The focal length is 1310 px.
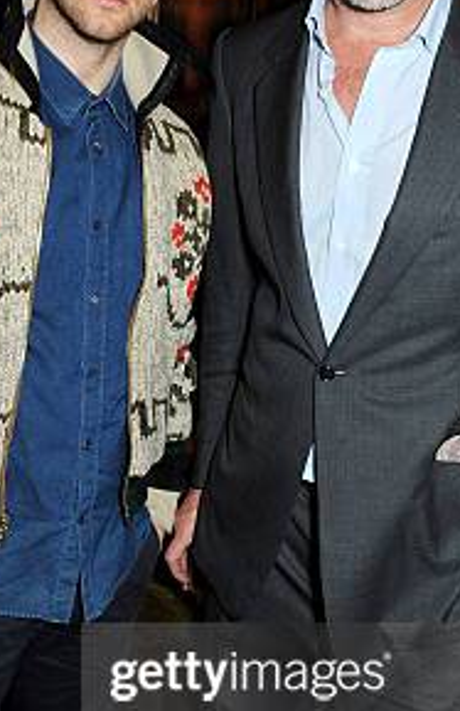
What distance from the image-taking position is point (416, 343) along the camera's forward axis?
1.83 meters

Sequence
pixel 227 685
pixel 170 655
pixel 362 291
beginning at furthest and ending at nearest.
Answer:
pixel 170 655
pixel 227 685
pixel 362 291

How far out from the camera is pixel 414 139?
1802mm

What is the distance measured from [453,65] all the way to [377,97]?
112 mm

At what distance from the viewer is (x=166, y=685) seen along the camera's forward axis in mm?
2819

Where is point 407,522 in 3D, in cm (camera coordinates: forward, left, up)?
(189, -26, -24)

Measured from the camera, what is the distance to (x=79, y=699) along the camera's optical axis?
7.06 feet

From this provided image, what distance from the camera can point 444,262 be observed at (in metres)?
1.80

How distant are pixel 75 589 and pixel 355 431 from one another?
491 millimetres

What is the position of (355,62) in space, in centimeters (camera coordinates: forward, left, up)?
(190, -18, 42)

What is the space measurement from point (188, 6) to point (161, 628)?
4750 mm

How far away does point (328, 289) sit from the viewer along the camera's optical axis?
1.89m

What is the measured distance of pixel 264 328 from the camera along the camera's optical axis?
77.5 inches

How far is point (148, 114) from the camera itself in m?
1.98

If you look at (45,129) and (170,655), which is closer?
(45,129)

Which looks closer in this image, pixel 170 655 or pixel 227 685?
pixel 227 685

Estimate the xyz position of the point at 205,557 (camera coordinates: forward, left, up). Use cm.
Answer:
(212, 4, -33)

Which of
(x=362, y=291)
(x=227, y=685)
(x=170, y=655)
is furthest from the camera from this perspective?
(x=170, y=655)

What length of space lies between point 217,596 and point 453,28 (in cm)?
95

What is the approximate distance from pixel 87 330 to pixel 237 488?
1.19 feet

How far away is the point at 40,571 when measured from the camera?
1932 millimetres

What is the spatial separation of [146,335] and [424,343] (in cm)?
42

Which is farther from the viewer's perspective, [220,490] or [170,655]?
[170,655]
